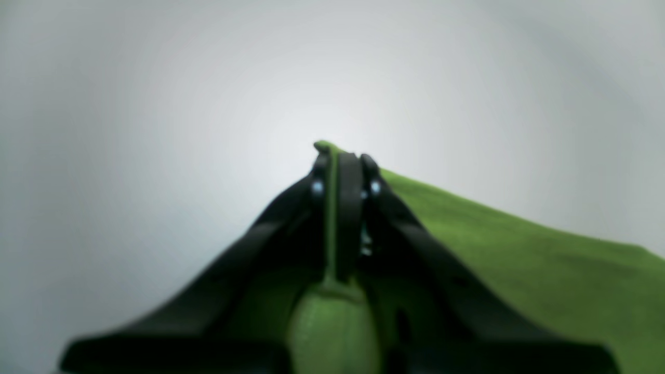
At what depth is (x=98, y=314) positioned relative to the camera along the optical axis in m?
0.12

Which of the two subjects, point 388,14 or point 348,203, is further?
point 388,14

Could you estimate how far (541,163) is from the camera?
5.61 inches

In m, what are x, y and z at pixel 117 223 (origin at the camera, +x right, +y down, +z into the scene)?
(-0.099, 0.015, 0.126)

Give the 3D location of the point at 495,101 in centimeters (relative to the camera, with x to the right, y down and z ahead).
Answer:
(8.4, -4.7, 14.9)

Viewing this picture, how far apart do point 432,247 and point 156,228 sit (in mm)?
118

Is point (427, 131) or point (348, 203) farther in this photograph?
point (427, 131)

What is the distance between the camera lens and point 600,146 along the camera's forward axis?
14.3 centimetres

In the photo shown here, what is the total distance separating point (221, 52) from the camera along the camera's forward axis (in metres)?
0.15

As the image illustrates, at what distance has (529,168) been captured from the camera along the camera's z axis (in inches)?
5.60

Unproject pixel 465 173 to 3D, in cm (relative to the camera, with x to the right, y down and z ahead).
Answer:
(6.4, -0.8, 14.2)

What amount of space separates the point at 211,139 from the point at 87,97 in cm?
6.8

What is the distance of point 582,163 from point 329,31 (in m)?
0.15

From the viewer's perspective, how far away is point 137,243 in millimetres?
124

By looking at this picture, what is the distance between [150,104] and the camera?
0.14 m

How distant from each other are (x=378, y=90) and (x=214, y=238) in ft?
0.36

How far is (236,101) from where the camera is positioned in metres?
0.14

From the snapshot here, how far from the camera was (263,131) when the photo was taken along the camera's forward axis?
140mm

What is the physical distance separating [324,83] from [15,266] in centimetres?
16.3
